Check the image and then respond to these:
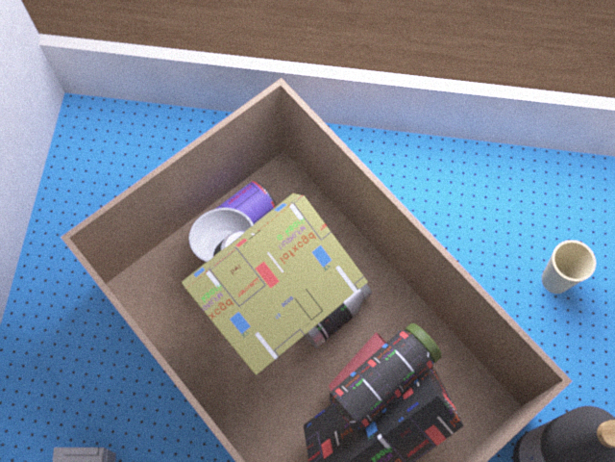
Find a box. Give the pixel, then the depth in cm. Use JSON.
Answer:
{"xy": [275, 282], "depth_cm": 110.5}

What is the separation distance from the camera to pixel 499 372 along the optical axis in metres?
1.23

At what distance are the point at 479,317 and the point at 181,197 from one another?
49.5 cm

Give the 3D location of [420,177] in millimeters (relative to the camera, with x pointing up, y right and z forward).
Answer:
(93, 197, 1396)

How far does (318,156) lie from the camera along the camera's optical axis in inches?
50.32

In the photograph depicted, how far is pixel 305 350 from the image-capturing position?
4.204 feet

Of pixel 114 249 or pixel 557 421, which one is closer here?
pixel 557 421

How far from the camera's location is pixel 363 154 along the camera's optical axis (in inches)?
55.59

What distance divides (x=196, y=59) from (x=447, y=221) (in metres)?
0.50

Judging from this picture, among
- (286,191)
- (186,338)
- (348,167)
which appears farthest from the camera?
(286,191)

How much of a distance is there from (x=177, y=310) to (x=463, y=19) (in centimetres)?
172.8

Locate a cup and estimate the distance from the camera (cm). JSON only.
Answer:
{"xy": [570, 265], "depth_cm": 130.4}

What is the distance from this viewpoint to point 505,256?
52.89 inches

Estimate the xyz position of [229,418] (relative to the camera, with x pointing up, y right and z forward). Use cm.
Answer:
(-29.0, -12.2, 124.3)

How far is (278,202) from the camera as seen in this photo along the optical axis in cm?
137.5

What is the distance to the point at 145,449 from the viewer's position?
1228mm

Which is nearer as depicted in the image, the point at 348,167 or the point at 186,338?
the point at 348,167

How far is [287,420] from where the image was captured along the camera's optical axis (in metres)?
1.24

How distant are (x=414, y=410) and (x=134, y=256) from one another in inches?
21.39
